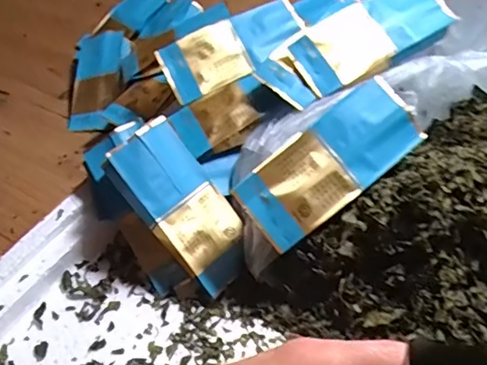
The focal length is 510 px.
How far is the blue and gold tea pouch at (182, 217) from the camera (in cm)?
38.3
